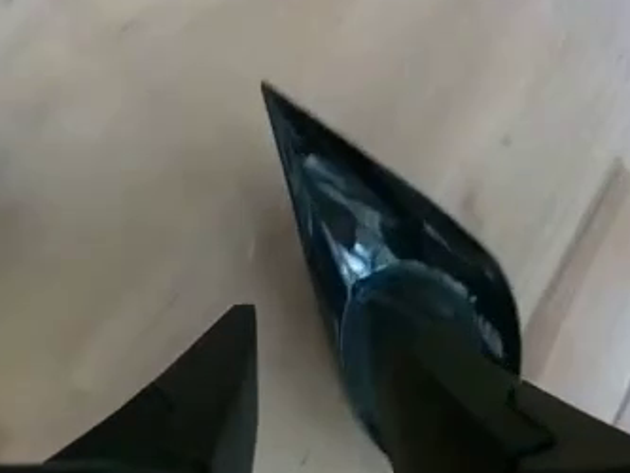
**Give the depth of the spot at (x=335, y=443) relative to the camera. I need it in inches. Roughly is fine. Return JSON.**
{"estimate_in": 5}

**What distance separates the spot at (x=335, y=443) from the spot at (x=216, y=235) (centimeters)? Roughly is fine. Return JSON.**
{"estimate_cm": 5}

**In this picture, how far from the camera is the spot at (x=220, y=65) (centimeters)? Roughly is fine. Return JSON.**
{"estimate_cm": 13}

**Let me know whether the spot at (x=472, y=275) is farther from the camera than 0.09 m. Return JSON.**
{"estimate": true}

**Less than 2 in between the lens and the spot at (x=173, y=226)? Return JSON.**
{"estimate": false}

